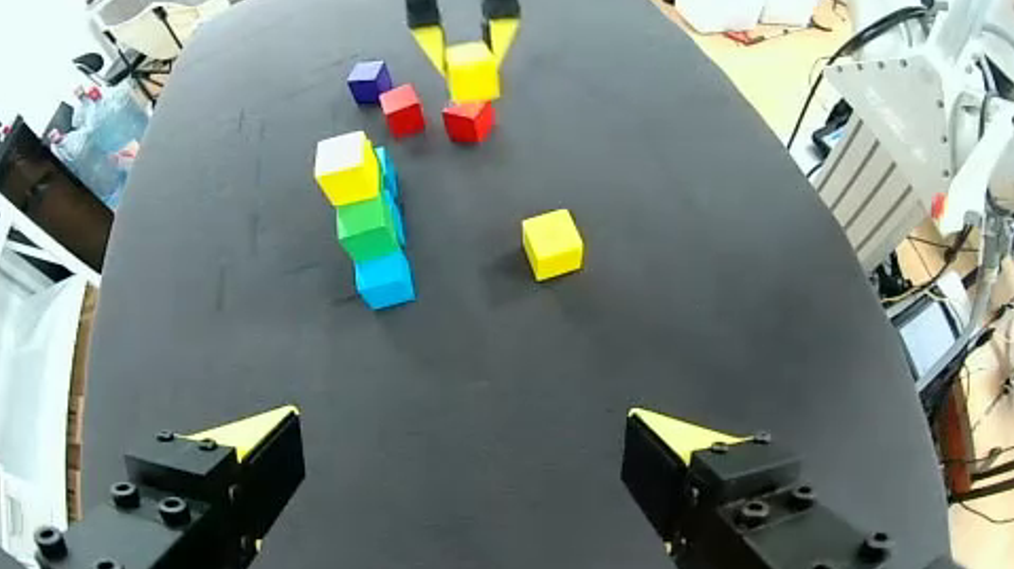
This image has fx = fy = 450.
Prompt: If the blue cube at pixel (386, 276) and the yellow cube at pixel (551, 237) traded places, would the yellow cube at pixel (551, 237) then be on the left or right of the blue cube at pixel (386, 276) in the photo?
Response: left

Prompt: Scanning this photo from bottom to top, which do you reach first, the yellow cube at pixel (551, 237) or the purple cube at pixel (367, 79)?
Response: the yellow cube

